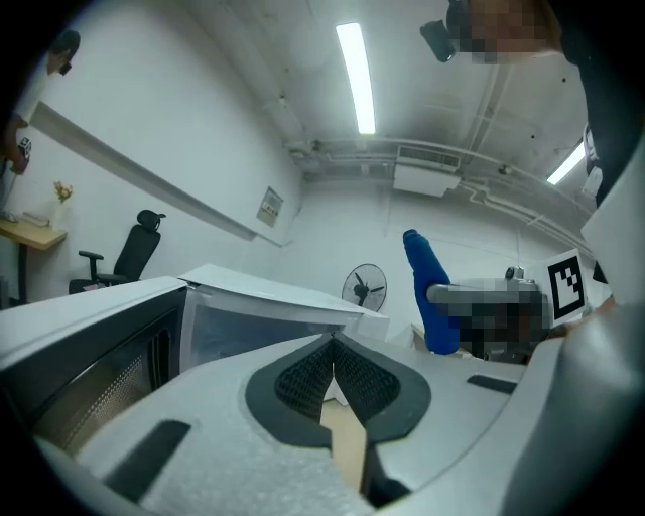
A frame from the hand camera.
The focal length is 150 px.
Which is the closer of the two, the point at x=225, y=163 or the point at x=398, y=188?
point at x=225, y=163
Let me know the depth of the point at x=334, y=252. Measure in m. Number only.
2.52
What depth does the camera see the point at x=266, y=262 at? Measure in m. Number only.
2.57
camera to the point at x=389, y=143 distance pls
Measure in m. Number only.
1.85
